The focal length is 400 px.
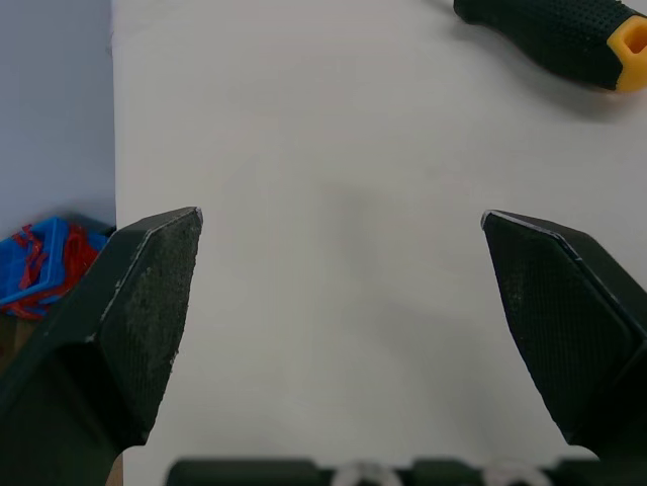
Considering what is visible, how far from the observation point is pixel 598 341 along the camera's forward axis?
0.061 m

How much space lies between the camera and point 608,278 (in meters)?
0.062

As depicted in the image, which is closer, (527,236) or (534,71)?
(527,236)

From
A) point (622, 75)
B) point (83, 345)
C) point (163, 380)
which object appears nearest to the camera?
point (83, 345)

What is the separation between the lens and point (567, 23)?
0.163 meters

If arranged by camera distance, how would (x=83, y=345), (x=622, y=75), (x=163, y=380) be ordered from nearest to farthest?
1. (x=83, y=345)
2. (x=163, y=380)
3. (x=622, y=75)

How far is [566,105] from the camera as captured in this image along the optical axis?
6.47 inches

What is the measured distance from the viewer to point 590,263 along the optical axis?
0.213ft

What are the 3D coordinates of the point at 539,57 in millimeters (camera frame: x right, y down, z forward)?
(97, -83, 176)

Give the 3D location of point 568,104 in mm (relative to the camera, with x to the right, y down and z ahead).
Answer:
(103, -58, 164)

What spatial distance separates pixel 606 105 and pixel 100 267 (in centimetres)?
18.6

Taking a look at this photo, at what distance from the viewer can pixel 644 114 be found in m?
0.149

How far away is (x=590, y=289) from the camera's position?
0.062m

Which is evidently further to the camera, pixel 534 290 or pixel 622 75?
pixel 622 75

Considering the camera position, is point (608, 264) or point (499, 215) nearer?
point (608, 264)

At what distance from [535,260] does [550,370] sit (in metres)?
0.020

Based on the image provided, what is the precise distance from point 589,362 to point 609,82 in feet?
0.471

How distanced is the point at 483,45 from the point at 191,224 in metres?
0.181

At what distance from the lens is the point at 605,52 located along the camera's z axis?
15.4 centimetres

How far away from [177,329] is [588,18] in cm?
19.0

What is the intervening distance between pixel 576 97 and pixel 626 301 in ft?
0.459

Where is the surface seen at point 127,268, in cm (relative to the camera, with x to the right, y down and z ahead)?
(-3.1, 0.4, 6.3)

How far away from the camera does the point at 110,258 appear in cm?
6.5
